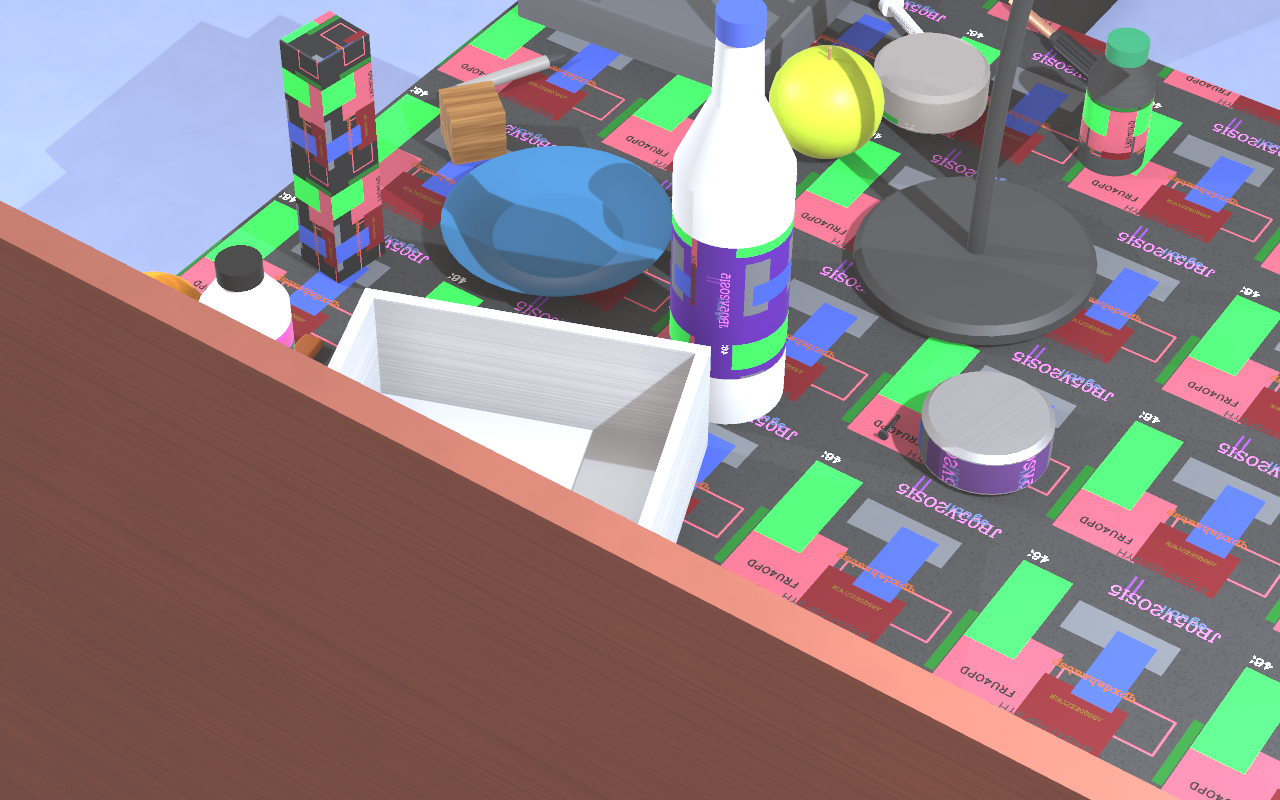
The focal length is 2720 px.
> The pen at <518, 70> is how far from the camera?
2.02 metres
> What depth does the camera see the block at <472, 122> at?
1.93 metres
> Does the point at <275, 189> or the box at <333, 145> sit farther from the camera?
the point at <275, 189>
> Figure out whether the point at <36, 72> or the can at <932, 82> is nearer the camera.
the can at <932, 82>
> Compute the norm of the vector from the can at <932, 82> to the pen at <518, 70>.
0.31 metres
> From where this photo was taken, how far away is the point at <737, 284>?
1.68 metres
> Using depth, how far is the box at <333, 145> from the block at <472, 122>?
0.17 metres
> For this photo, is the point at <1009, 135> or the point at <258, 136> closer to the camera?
the point at <1009, 135>
